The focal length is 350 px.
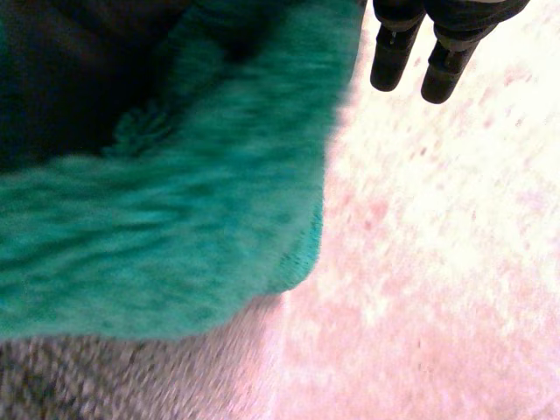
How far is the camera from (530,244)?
0.563 metres

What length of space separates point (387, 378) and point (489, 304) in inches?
8.31

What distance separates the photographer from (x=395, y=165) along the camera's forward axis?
52.5 cm

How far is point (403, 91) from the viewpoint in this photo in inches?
20.08

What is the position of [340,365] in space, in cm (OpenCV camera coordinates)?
(10.5, 26.1, 56.6)

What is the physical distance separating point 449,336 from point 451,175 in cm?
27.0

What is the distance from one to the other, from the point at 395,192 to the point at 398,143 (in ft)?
0.249

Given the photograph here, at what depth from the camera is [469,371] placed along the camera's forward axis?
1.927 ft

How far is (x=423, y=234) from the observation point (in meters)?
0.544

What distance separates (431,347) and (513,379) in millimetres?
167

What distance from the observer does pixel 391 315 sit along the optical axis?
1.838 ft

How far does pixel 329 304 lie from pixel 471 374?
0.288 metres

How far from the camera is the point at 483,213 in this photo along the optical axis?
0.547 metres

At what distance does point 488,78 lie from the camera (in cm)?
51.8

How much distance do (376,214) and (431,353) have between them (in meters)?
0.261

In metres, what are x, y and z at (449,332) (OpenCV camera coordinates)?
(0.289, 0.209, 0.573)

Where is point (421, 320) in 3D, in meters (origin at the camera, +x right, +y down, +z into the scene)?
(0.238, 0.187, 0.566)

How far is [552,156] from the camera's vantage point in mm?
544
